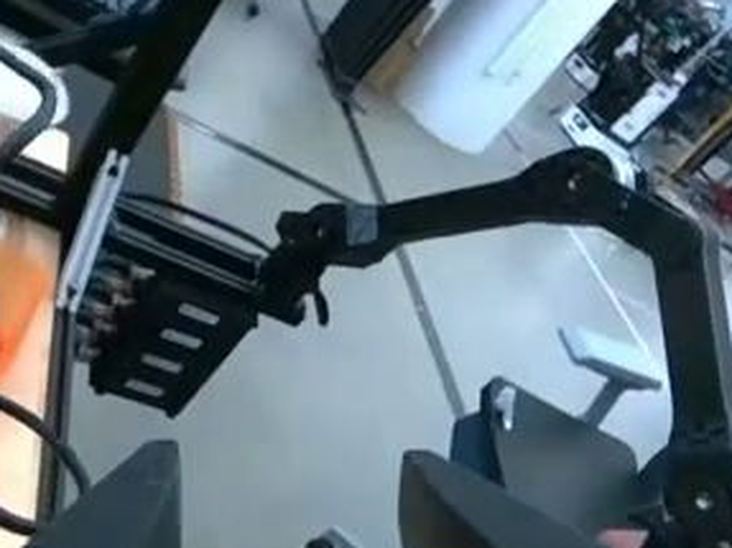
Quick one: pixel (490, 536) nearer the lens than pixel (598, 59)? yes
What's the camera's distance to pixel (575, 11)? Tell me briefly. Maybe 430 cm.
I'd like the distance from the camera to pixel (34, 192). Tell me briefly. 75 cm or so.
